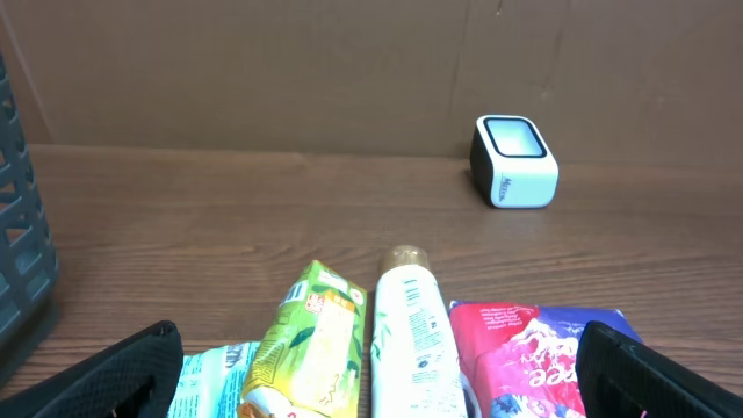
Q1. Is it the scanner or the teal packet that's closer to the camera? Reply in plain English.
A1. When the scanner and the teal packet are compared by distance to the camera, the closer is the teal packet.

Q2. is the scanner over 7 centimeters wide
Return a boolean.
A2. True

Q3. Looking at this photo, what's the depth of the basket in centimetres? Reply in plain English.
A3. The depth of the basket is 24.7 centimeters.

